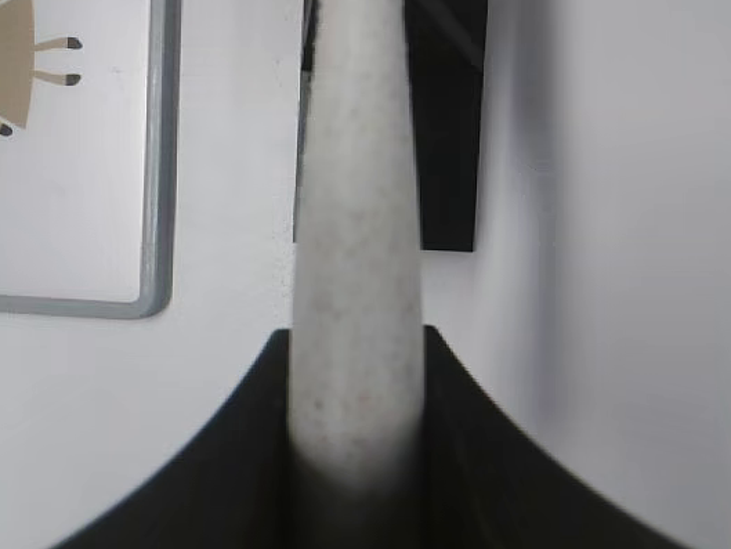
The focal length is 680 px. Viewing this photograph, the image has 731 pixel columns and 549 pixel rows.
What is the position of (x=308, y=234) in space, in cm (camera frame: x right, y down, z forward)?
(-0.8, -0.6, 9.4)

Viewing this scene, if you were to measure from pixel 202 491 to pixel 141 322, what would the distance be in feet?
0.80

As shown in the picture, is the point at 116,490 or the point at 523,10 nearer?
the point at 523,10

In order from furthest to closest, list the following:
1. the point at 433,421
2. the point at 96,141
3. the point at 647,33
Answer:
the point at 96,141 → the point at 647,33 → the point at 433,421

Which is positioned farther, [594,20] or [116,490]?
[116,490]

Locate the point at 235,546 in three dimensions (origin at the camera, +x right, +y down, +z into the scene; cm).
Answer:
(-1.2, 2.4, 6.2)

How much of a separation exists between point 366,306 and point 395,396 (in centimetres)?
1.2

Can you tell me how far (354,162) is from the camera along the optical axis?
0.303 feet

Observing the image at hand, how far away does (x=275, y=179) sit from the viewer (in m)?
0.29

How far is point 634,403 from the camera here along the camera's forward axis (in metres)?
0.28

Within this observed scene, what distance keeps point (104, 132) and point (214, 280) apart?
79 mm

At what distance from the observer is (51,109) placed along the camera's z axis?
0.29 meters

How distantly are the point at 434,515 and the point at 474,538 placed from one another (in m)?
0.02

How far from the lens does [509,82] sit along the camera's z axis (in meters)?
0.28

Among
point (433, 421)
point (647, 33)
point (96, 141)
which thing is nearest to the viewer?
point (433, 421)

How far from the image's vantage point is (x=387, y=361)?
89mm

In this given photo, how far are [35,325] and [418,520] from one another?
26.6 cm

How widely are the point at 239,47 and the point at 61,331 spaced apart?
149mm

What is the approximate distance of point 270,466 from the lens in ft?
0.26

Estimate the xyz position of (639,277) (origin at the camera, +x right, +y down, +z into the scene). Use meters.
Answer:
(0.111, 0.001, 0.278)

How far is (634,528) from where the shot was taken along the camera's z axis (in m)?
0.07

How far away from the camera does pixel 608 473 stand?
0.942 feet

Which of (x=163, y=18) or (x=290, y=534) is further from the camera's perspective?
(x=163, y=18)
